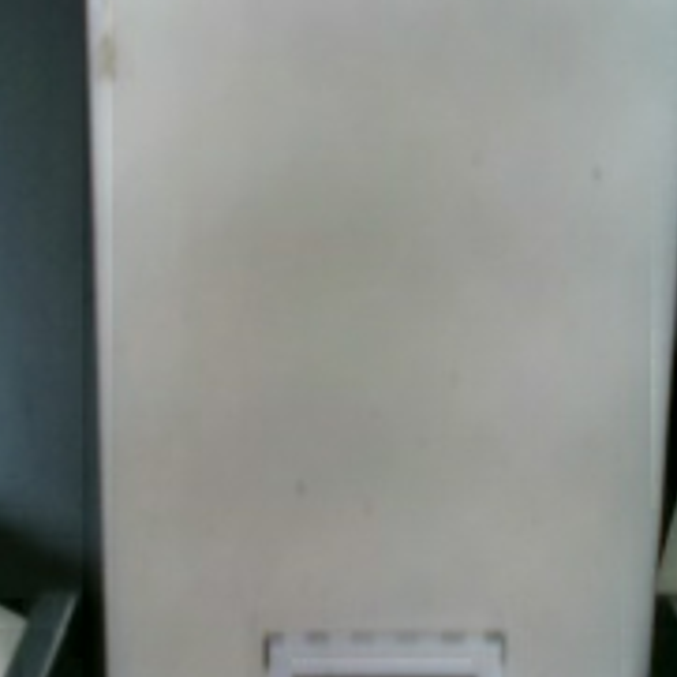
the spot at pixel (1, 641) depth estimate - 9.4in
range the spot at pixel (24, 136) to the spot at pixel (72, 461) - 2.9in
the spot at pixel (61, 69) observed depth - 8.6in
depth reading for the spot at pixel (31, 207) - 8.9in
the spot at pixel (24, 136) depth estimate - 8.7in
